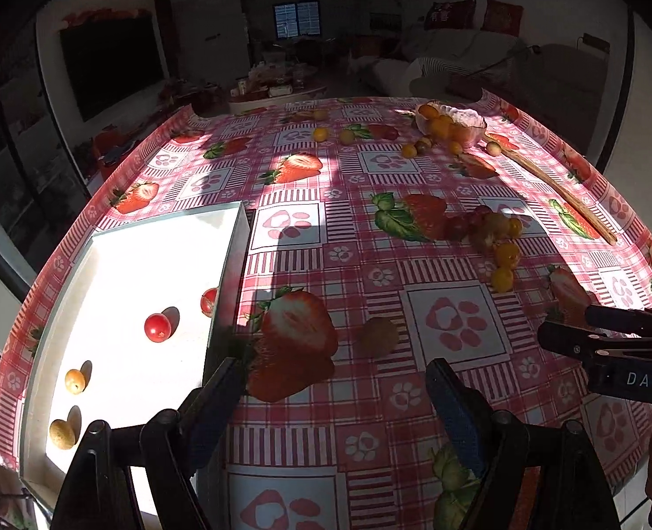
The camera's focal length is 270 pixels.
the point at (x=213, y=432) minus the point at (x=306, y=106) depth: -48.6 cm
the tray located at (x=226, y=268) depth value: 18.2 cm
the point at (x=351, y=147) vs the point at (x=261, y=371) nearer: the point at (x=261, y=371)
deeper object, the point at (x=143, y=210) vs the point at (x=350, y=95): the point at (x=350, y=95)
